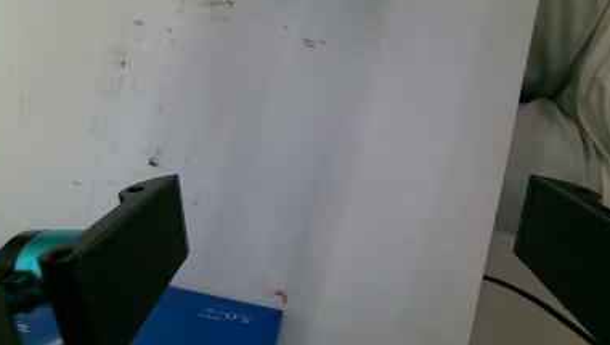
From the camera, how far is pixel (10, 194)? Report lengths in inches. Round it. Format: JSON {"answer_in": 10}
distance camera pixel (191, 68)
Report lengths in inches. Round it. Format: JSON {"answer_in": 10}
Tell me the distance from the viewpoint to pixel (503, 174). Report lengths in inches. Round it. Format: JSON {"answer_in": 10}
What's the distance from my viewpoint to pixel (275, 288)? Report lengths in inches. Round it. Format: JSON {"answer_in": 10}
Between pixel (10, 194) and pixel (217, 101), how far is it? Report lengths in inches. Round it. Format: JSON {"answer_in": 6}
What's the distance to pixel (325, 63) from the camera position? Report lengths in inches. Round it. Format: JSON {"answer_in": 10}
Depth reading at pixel (220, 185)? Report lengths in inches. Round it. Format: JSON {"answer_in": 10}
What's the distance from my viewpoint to pixel (217, 101)? Report lengths in inches. Round it. Format: JSON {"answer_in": 10}
